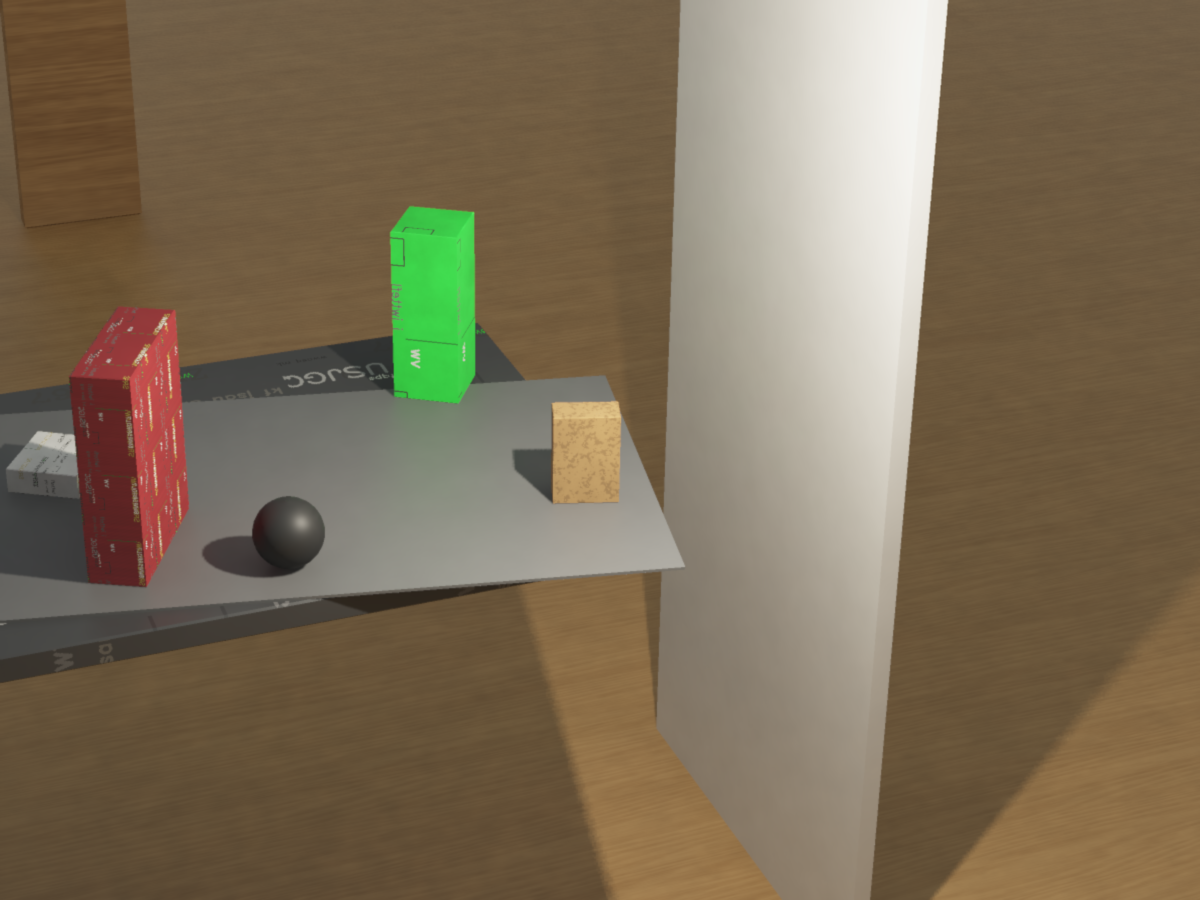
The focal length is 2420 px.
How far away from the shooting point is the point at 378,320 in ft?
13.73

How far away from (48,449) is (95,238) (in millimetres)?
2184

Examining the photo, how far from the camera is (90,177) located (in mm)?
4521

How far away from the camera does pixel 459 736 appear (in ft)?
10.09

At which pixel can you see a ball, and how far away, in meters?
(288, 532), 2.188 meters

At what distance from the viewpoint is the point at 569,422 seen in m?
2.31

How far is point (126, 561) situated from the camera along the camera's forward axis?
2184 millimetres

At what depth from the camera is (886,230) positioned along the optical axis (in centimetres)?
228.3

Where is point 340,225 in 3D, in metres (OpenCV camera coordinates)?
(-0.489, -0.423, 4.561)

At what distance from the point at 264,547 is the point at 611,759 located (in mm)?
945

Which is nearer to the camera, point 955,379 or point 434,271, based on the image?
point 434,271

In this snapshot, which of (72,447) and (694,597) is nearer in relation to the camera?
(72,447)

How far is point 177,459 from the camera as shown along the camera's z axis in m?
2.27

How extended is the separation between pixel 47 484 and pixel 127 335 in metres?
0.24

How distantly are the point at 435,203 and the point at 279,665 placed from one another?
164.4 cm

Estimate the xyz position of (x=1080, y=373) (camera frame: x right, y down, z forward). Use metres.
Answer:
(0.804, -0.128, 4.046)

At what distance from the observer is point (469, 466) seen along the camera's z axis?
2.41m

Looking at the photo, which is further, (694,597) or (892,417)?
(694,597)
